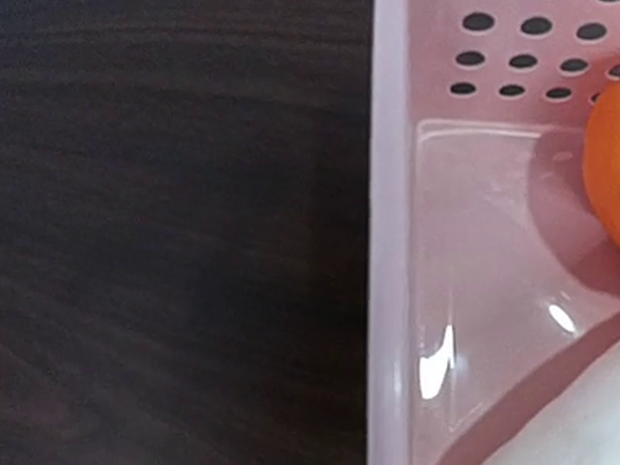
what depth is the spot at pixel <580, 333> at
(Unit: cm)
13.9

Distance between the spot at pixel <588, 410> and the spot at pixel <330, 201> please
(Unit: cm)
11.1

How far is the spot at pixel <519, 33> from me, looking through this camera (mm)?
118

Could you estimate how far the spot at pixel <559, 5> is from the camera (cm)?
10.8

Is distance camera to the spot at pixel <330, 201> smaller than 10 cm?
no

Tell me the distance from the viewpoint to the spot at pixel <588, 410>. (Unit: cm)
10.3

